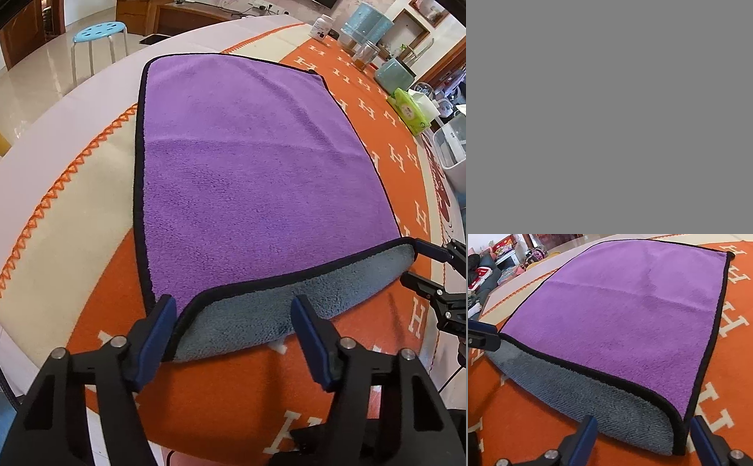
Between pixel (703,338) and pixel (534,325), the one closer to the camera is pixel (703,338).
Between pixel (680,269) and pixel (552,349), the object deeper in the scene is pixel (680,269).
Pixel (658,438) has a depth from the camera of 4.4 inches.
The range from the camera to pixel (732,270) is 9.0 inches.
